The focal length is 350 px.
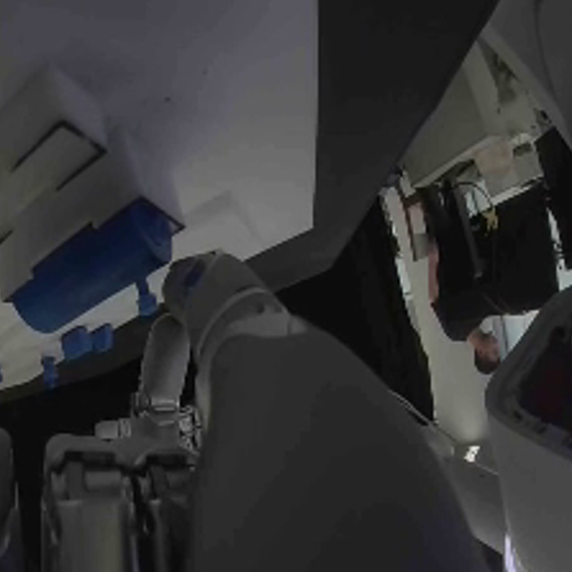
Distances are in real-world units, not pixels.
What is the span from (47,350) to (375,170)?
1.002ft

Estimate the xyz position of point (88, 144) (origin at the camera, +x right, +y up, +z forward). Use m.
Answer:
(-0.047, 0.031, 0.077)

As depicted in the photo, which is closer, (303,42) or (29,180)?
(29,180)

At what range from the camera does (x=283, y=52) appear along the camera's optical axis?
106mm

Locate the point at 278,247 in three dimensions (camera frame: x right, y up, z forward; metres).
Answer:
(-0.007, 0.031, 0.354)

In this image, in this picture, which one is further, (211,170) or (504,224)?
(504,224)

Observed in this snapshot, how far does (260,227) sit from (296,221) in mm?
47

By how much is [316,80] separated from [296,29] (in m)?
0.030

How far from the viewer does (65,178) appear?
0.083 m

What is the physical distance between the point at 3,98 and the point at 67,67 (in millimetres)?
16

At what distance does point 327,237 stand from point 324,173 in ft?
0.662

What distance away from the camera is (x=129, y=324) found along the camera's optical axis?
0.365 metres

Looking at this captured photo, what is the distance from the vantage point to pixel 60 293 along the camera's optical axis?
0.105 m

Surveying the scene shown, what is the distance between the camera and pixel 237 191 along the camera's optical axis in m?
0.183

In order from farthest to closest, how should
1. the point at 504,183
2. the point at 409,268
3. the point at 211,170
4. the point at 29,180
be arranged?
1. the point at 409,268
2. the point at 504,183
3. the point at 211,170
4. the point at 29,180

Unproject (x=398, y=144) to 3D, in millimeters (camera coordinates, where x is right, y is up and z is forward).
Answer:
(75, 76, 224)

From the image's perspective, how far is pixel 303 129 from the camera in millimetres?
156

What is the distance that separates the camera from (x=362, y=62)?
12.7 cm

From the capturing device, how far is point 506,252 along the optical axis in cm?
116.2

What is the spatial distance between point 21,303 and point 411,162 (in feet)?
4.525

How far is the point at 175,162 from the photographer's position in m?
0.132

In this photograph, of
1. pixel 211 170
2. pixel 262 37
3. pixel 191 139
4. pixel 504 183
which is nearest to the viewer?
pixel 262 37

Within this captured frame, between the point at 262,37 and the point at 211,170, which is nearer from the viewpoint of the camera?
the point at 262,37
